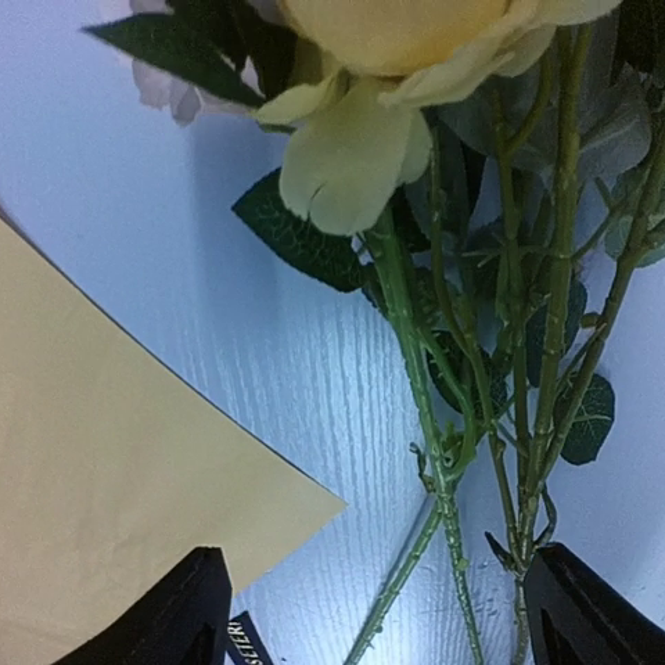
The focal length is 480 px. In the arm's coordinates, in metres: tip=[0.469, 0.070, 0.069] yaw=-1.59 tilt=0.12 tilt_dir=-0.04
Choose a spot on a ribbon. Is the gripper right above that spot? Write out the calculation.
Ribbon: at (241, 642)
Going straight down, the gripper lands at: (382, 413)
Gap right in the image ≈ -0.077 m
Gap up in the image ≈ -0.153 m
Image right, in the arm's axes = (cos(yaw), sin(yaw)) = (cos(-1.59), sin(-1.59)) = (-0.019, -1.000)
Image up, in the arm's axes = (-sin(yaw), cos(yaw)) = (1.000, -0.019)
Move = gap right × image right + gap up × image up = -0.077 × (-0.019, -1.000) + (-0.153) × (1.000, -0.019) = (-0.152, 0.080) m
New position = tip + move = (0.469, 0.070) + (-0.152, 0.080) = (0.317, 0.150) m
Length of the move = √((-0.152)² + 0.080²) = 0.172 m
Lined up (within 0.02 m)? 0.172 ≥ 0.02, so no
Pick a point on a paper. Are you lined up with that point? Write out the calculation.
Paper: at (69, 459)
Going straight down, the gripper lands at: (382, 413)
Gap right in the image ≈ -0.134 m
Gap up in the image ≈ -0.029 m
Image right, in the arm's axes = (cos(yaw), sin(yaw)) = (cos(-1.59), sin(-1.59)) = (-0.019, -1.000)
Image up, in the arm's axes = (-sin(yaw), cos(yaw)) = (1.000, -0.019)
Move = gap right × image right + gap up × image up = -0.134 × (-0.019, -1.000) + (-0.029) × (1.000, -0.019) = (-0.026, 0.135) m
New position = tip + move = (0.469, 0.070) + (-0.026, 0.135) = (0.443, 0.205) m
Length of the move = √((-0.026)² + 0.135²) = 0.137 m
Lined up (within 0.02 m)? 0.137 ≥ 0.02, so no
